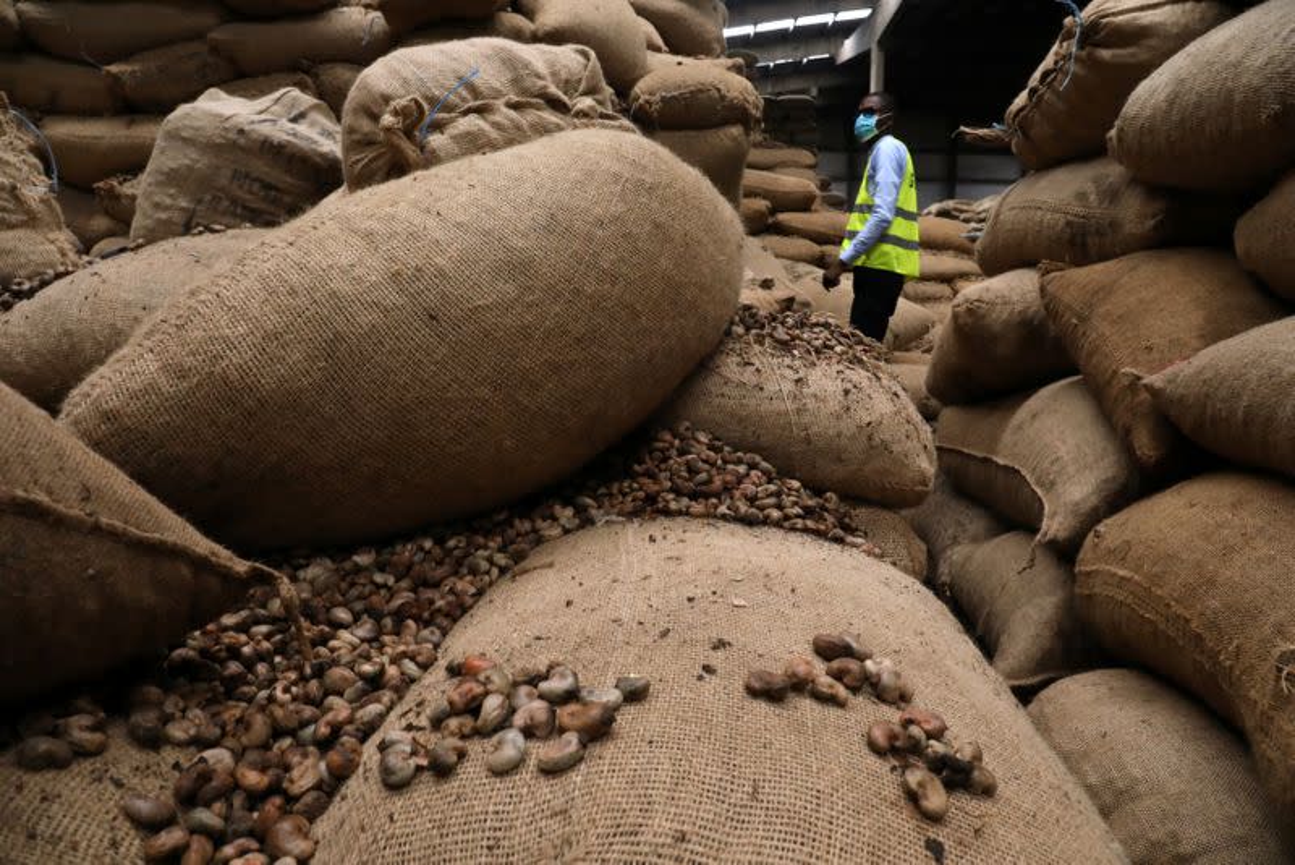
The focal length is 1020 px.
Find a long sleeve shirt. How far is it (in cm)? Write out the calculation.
Pixel: (881, 193)
Edges: (853, 264), (895, 140)
Apparent size = √((895 − 853)² + (264 − 140)²) = 131 px
Physical size ≈ 64.0 cm
Distance = focal length × physical size / apparent size = 1020 × 64.0 / 131 = 498.3 cm
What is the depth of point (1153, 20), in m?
3.084
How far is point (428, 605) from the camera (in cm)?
230.2
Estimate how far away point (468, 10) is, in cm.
431.4
